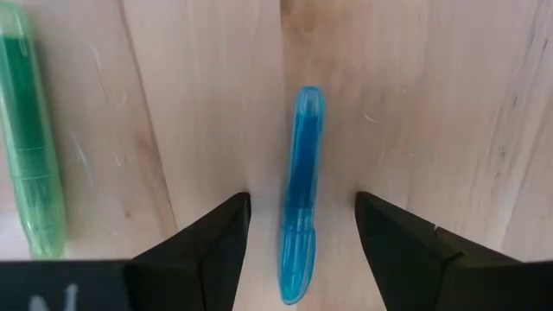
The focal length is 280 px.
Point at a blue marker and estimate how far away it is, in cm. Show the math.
Location: (296, 264)
Endpoints: (285, 194), (316, 196)
Apparent span = √((316 - 285)² + (196 - 194)²) = 31 px
Actual span ≈ 1.1 cm
Depth = focal length × actual span / apparent span = 280 × 1.1 / 31 = 9.9 cm
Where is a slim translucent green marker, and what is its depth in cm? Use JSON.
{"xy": [23, 113], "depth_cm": 8.3}
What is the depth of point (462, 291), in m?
0.054
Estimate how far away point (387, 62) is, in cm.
9.0
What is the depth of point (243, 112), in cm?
9.4
